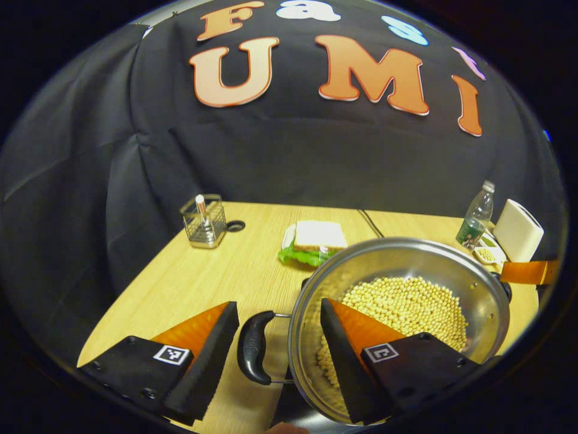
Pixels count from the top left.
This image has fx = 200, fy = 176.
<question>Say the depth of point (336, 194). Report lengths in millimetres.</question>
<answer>It's 472 millimetres away.</answer>
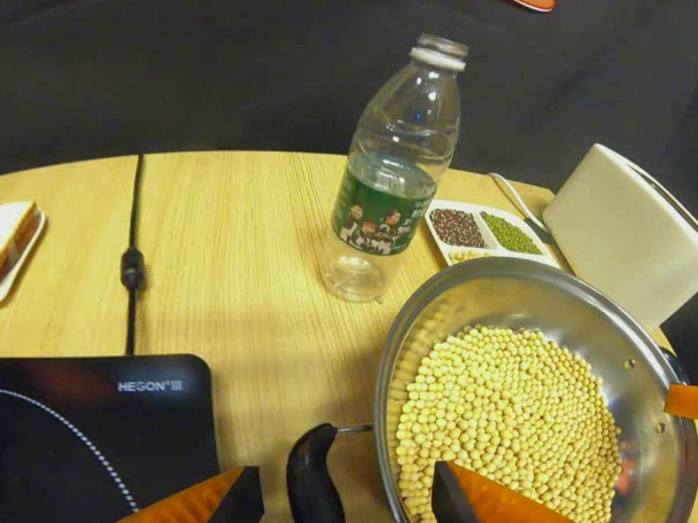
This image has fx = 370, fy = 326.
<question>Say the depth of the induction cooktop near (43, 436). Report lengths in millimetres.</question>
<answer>It's 113 millimetres away.</answer>
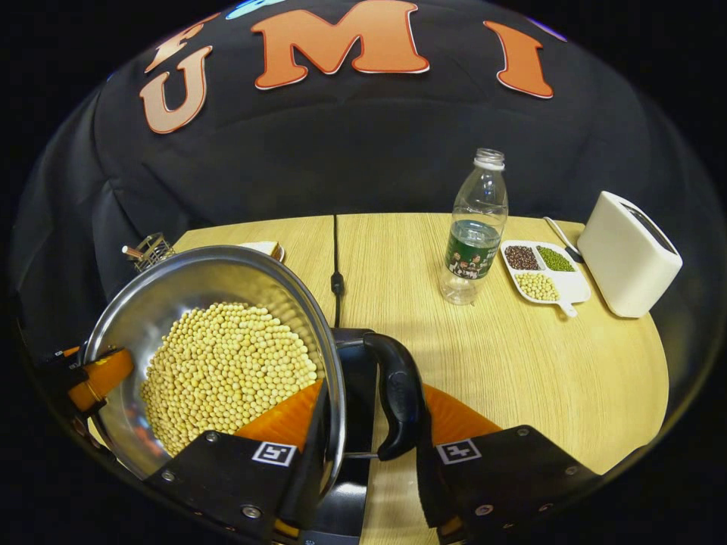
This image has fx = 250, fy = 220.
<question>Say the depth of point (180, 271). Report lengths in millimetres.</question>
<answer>It's 191 millimetres away.</answer>
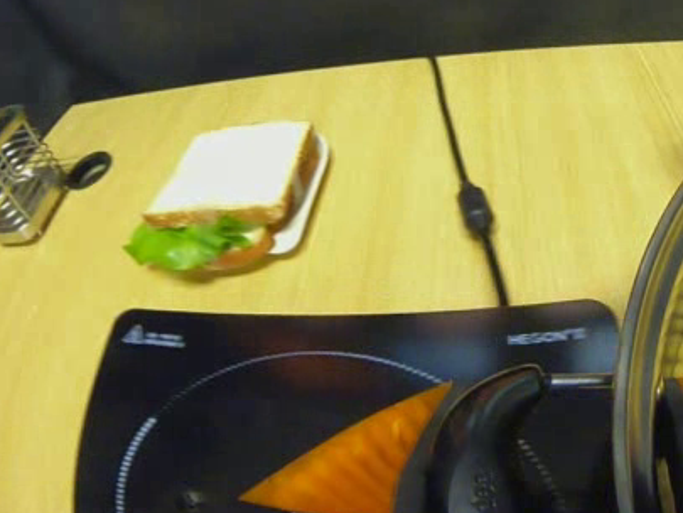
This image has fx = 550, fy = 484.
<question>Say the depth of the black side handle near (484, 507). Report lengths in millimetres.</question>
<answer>It's 100 millimetres away.</answer>
